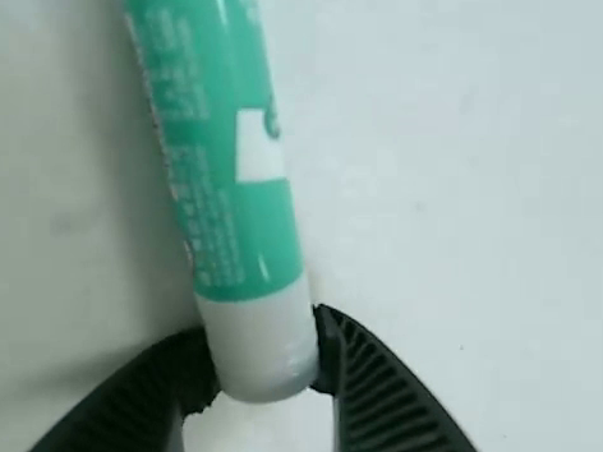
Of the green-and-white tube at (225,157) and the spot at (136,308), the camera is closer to the green-and-white tube at (225,157).
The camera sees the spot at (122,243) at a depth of 13.2 cm.
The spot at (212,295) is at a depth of 11.6 cm.
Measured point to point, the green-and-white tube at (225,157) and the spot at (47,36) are 4.7 cm apart.
